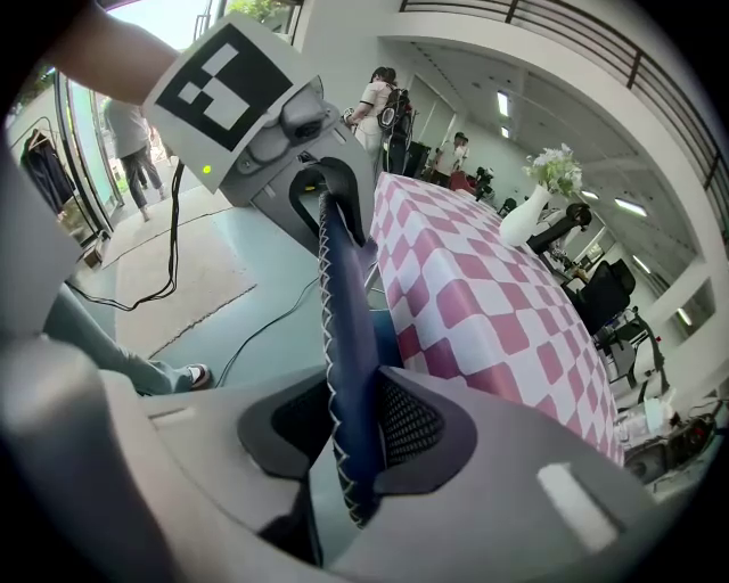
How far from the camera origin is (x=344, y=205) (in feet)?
0.54

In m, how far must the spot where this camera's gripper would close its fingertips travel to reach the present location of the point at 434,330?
0.22

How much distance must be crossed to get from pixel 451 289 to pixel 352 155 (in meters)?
0.22

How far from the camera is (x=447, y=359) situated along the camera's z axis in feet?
0.80

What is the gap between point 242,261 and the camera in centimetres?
101.6

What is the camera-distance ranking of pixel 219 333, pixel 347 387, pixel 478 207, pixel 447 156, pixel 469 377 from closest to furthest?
pixel 347 387 → pixel 469 377 → pixel 478 207 → pixel 219 333 → pixel 447 156

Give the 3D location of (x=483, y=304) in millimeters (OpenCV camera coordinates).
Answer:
(178, 29, 229)

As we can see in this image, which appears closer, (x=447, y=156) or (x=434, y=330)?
(x=434, y=330)

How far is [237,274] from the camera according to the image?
942 millimetres

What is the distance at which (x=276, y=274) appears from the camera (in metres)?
1.03

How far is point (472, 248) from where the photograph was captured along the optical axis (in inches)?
12.92

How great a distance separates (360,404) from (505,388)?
0.20 metres

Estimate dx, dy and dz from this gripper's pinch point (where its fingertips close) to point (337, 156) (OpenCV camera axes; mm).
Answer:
(-15, -154, 6)

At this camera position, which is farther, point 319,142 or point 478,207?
point 478,207

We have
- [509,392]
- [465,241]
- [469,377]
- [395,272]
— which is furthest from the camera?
[395,272]

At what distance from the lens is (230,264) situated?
0.97 meters

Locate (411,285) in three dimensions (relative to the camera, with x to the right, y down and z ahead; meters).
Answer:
(0.099, -0.001, 0.364)

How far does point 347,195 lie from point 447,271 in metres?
0.20

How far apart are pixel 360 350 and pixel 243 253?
1331 millimetres

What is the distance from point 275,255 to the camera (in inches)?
44.42

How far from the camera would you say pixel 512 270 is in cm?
32.6

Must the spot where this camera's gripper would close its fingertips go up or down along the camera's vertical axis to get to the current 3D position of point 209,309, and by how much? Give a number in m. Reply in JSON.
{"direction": "down", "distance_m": 0.079}

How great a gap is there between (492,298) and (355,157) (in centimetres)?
27.9

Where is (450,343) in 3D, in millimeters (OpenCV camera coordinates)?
(129, 89, 239)

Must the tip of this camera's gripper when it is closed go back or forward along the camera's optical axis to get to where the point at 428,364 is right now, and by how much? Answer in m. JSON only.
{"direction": "forward", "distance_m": 0.181}

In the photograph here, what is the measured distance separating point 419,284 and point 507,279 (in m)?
0.19

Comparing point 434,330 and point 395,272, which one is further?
point 395,272
